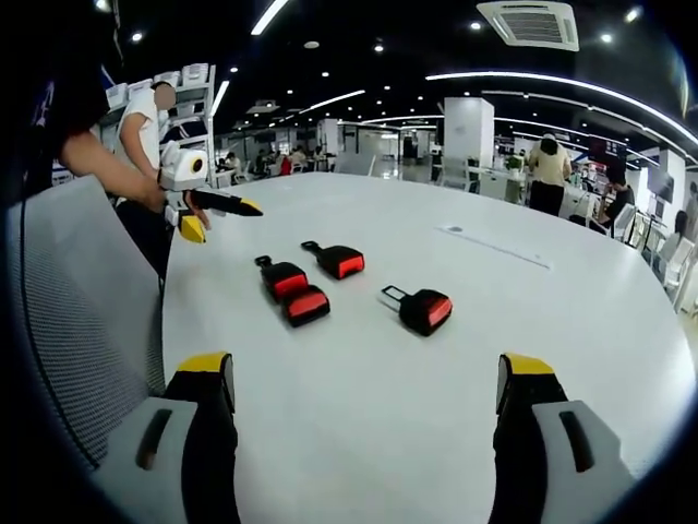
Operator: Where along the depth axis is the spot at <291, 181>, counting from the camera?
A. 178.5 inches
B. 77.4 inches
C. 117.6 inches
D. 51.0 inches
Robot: D
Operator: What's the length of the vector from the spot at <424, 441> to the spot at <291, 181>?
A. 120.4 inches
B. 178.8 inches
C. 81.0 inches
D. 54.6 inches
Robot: D
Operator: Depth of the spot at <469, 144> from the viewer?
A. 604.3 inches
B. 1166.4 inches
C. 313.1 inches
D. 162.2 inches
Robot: D
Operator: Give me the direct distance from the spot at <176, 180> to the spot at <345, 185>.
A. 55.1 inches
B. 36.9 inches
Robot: B
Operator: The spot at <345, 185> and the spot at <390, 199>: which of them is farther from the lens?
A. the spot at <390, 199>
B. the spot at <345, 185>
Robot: B
